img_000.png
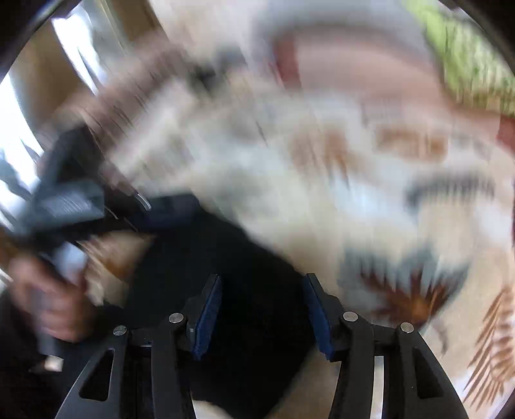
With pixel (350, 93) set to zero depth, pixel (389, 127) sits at -0.108 m.
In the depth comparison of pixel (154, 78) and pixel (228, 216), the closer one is pixel (228, 216).
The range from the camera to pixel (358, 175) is 0.217 m.
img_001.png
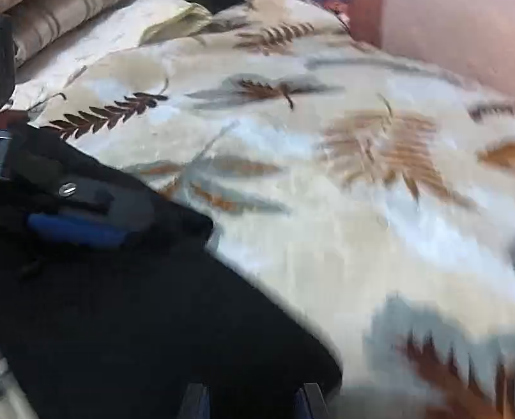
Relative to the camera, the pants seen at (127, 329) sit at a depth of 0.177 m.
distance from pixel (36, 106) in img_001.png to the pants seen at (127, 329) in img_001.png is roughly 0.472 m
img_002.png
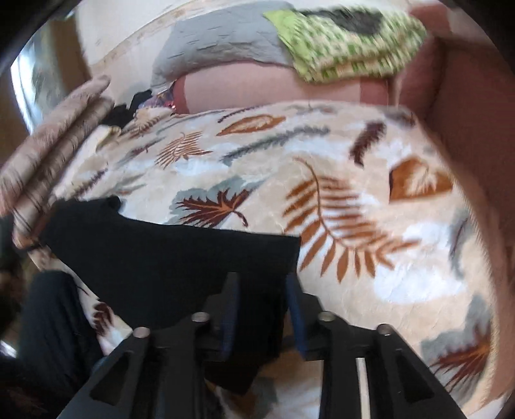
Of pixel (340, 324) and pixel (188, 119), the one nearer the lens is pixel (340, 324).
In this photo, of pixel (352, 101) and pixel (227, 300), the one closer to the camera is pixel (227, 300).
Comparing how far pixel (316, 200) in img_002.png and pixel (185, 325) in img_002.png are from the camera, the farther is pixel (316, 200) in img_002.png.
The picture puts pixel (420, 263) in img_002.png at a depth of 0.148 m.
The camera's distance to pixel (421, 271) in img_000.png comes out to 0.136 m.
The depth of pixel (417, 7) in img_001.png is 0.543 m.
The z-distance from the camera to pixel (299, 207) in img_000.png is 0.214 m.
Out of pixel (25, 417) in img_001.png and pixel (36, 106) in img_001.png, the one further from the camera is pixel (36, 106) in img_001.png.
